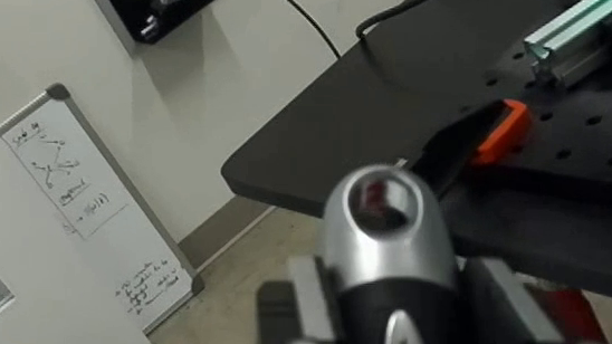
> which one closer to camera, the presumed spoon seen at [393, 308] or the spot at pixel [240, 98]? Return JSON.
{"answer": "presumed spoon seen at [393, 308]"}
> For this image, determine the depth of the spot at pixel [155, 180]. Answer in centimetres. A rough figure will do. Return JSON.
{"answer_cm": 182}
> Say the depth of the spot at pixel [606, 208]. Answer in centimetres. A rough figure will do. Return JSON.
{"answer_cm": 38}
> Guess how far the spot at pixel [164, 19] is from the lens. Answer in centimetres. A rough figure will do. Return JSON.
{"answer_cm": 169}
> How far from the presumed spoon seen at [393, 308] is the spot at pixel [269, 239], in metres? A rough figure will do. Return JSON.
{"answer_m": 1.81}
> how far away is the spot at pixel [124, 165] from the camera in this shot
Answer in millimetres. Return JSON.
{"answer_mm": 1768}
